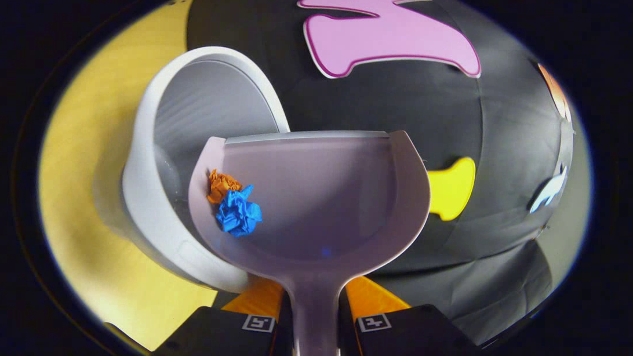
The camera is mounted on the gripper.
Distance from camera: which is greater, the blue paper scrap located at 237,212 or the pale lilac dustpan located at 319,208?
The pale lilac dustpan is further.
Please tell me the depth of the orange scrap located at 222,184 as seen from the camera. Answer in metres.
Roughly 0.149 m.
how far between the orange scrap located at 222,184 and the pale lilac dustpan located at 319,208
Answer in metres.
Around 0.087 m, point to point.
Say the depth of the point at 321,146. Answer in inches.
That's 7.1 in.
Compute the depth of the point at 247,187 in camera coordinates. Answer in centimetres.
It's roughly 16.5 cm from the lens.
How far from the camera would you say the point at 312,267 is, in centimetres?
Approximately 12.5 cm.
